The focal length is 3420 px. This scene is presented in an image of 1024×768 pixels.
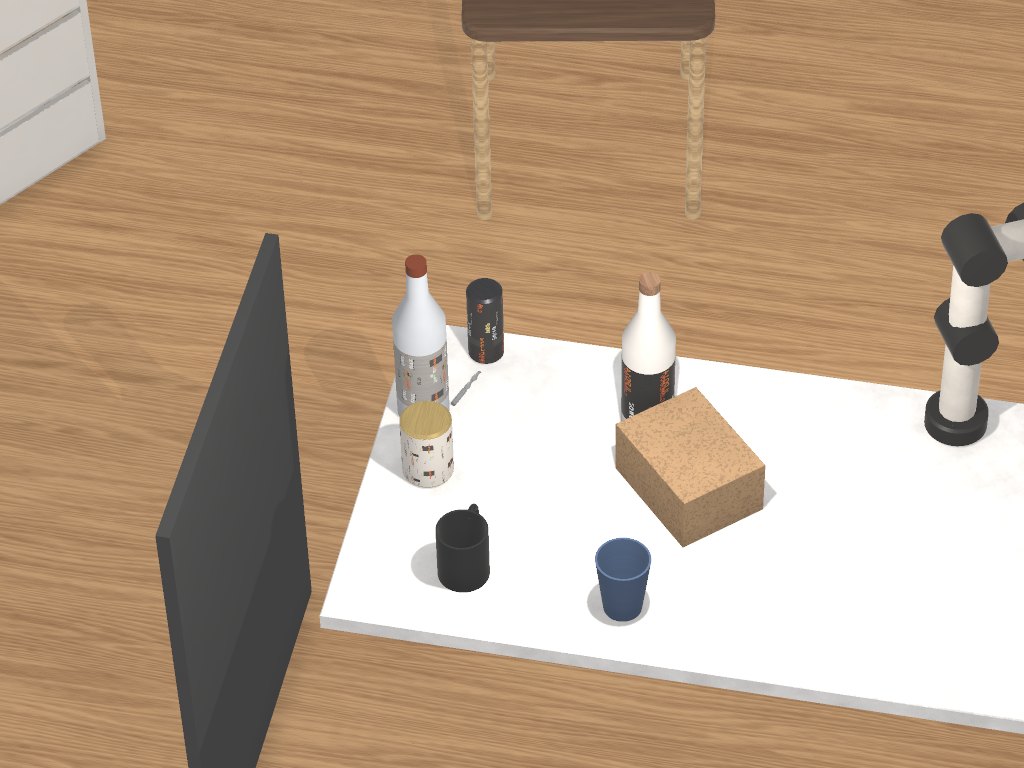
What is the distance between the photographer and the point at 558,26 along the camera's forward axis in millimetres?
5911

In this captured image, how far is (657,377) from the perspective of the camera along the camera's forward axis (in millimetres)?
4825

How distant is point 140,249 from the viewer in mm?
6209

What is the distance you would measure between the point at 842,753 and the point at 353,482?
983mm

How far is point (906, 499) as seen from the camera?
4850mm

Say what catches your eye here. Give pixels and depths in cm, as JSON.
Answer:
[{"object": "can", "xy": [426, 443], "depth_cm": 480.7}]

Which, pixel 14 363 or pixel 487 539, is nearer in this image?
pixel 487 539

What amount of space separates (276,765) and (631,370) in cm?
101.0

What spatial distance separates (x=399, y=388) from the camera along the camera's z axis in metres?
4.92

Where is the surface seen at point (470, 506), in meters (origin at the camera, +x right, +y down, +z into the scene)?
(-0.058, 0.170, 4.749)

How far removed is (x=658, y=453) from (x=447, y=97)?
6.010 feet

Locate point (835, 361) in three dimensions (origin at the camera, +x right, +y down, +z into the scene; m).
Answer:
(0.566, -0.039, 5.989)

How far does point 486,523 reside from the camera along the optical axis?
471.1 cm

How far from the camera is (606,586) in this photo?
15.259ft

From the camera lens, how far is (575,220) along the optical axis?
6242 mm

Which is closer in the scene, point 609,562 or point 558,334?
point 609,562

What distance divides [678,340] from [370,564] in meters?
1.38
